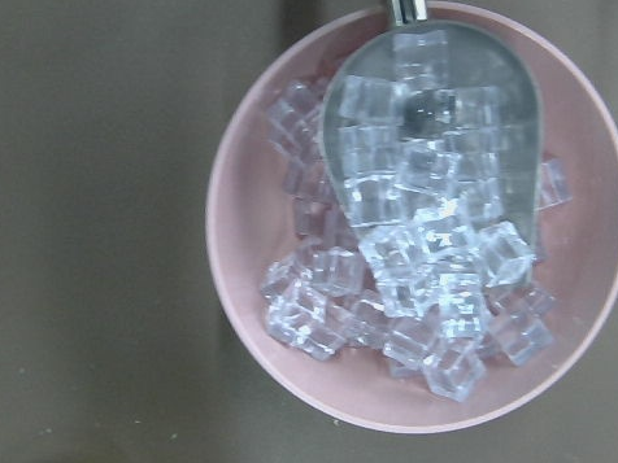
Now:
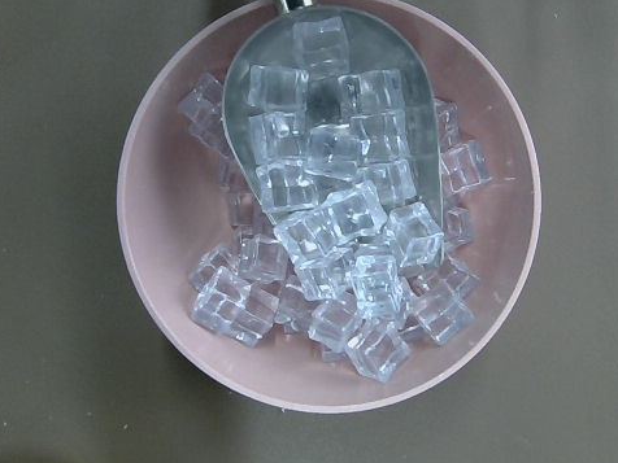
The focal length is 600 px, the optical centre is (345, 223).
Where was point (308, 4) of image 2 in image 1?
[423, 16]
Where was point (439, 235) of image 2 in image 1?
[529, 256]
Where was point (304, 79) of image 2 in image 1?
[399, 92]
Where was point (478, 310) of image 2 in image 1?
[557, 331]
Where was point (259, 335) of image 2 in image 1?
[328, 348]
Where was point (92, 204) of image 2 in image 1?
[151, 205]
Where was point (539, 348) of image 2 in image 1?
[593, 368]
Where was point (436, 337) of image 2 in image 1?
[513, 357]
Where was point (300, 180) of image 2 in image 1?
[389, 195]
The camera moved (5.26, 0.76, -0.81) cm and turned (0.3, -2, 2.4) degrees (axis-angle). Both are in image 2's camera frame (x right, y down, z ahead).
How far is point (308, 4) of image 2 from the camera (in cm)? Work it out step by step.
Match in image 1: (423, 16)
Lens distortion: small
Without the rotation = (423, 16) rotated by (-0.3, 2, -2.4) degrees = (436, 15)
Parallax in x = 436 - 308 = 128 px
Pixels from centre = 436 - 345 = 91 px
Depth = (focal length × move right - pixels from centre × move ahead) / parallax = (600 × 5.26 - 91 × (-0.81)) / 128 = (3156 - (-73.71)) / 128 = 3229.71 / 128 = 25.2 cm
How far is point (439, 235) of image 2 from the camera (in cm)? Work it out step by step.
Match in image 1: (529, 256)
Lens distortion: small
Without the rotation = (529, 256) rotated by (-0.3, 2, -2.4) degrees = (554, 251)
Parallax in x = 554 - 439 = 115 px
Pixels from centre = 554 - 345 = 209 px
Depth = (focal length × move right - pixels from centre × move ahead) / parallax = (600 × 5.26 - 209 × (-0.81)) / 115 = (3156 - (-169.29)) / 115 = 3325.29 / 115 = 28.9 cm
